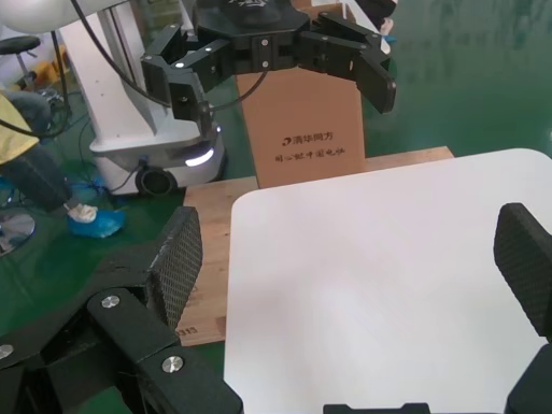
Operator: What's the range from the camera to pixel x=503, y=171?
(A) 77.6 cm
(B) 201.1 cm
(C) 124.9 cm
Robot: (A)
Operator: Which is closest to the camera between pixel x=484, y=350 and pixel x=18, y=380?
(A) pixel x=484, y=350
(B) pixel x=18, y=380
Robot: (B)
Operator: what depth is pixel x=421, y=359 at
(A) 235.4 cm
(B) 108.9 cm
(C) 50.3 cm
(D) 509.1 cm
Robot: (C)
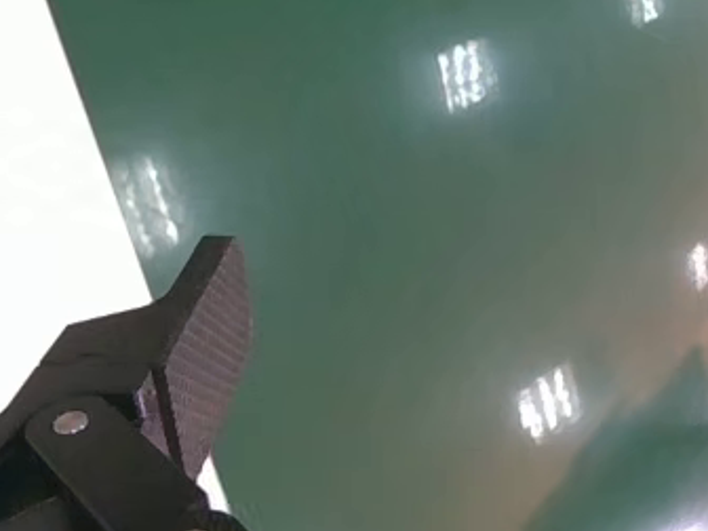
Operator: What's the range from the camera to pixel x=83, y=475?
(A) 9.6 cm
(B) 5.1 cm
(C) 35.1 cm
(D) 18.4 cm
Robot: (A)
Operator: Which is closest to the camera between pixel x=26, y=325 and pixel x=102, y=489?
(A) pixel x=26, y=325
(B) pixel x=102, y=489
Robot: (B)
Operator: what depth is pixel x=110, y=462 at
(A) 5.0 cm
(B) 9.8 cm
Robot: (B)
